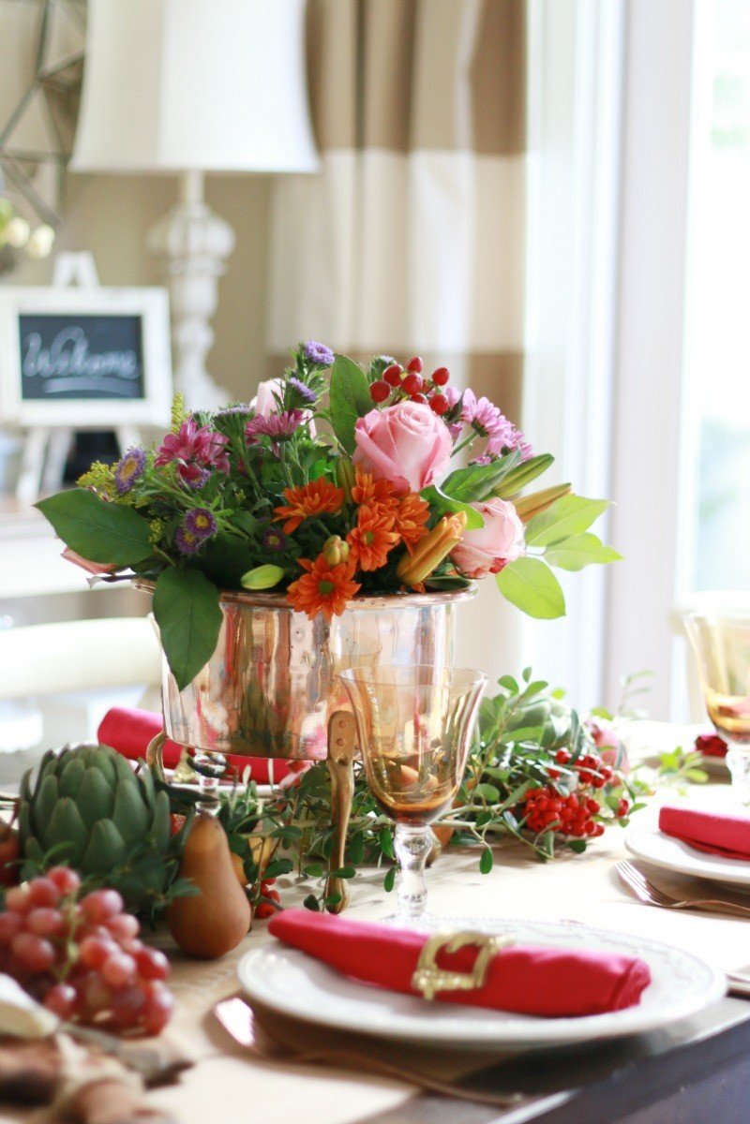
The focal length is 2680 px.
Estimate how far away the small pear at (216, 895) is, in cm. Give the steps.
Edges: (194, 817), (238, 945)
Real size ≈ 8.5 cm
Size in pixels = √((238 - 194)² + (945 - 817)²) = 135 px
Depth = focal length × real size / size in pixels = 2680 × 8.5 / 135 = 168.7 cm
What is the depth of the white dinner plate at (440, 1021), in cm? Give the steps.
Edges: (240, 984), (725, 984)
Real size ≈ 28.4 cm
Size in pixels = 725 - 240 = 485 px
Depth = focal length × real size / size in pixels = 2680 × 28.4 / 485 = 156.9 cm
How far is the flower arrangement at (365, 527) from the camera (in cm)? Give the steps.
Edges: (69, 549), (553, 458)
Real size ≈ 33.3 cm
Size in pixels = √((553 - 69)² + (549 - 458)²) = 492 px
Depth = focal length × real size / size in pixels = 2680 × 33.3 / 492 = 181.4 cm
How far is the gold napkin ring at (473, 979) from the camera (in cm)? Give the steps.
Edges: (415, 967), (507, 946)
Real size ≈ 5.6 cm
Size in pixels = √((507 - 415)² + (967 - 946)²) = 94 px
Depth = focal length × real size / size in pixels = 2680 × 5.6 / 94 = 159.7 cm
